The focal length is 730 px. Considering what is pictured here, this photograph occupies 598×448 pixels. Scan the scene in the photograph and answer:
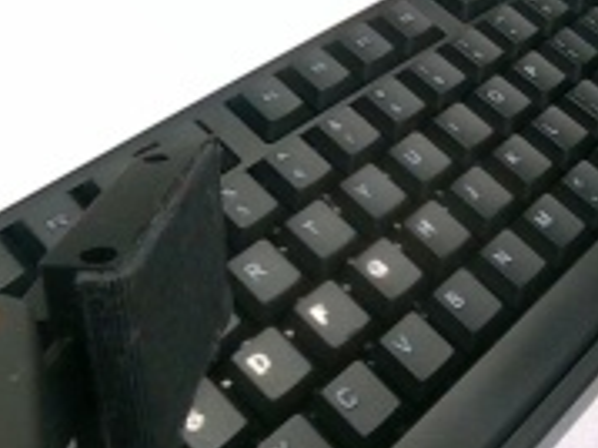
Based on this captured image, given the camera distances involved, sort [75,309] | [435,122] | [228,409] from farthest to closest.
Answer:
1. [435,122]
2. [228,409]
3. [75,309]

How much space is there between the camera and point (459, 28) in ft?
0.79

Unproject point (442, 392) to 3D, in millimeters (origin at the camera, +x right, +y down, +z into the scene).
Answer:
(34, 40, 166)

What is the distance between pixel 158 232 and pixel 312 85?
13.4cm

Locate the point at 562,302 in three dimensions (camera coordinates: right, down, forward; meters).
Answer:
(0.068, 0.020, 0.178)

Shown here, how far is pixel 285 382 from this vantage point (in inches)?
6.26

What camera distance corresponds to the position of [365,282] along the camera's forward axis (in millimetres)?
176

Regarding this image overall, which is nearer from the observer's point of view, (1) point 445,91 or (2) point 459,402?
(2) point 459,402

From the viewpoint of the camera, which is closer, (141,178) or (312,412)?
(141,178)

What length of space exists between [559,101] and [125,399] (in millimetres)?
182

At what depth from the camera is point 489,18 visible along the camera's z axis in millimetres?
240

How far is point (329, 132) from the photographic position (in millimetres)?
202

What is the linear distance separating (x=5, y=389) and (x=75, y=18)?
0.21m

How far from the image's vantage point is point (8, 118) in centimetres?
22.5

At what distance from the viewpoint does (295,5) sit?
27.0 centimetres

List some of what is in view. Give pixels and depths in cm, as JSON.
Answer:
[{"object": "letter keys", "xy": [339, 312], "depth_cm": 17.0}]

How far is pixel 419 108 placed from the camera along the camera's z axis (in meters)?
0.21

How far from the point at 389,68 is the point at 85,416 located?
0.17m
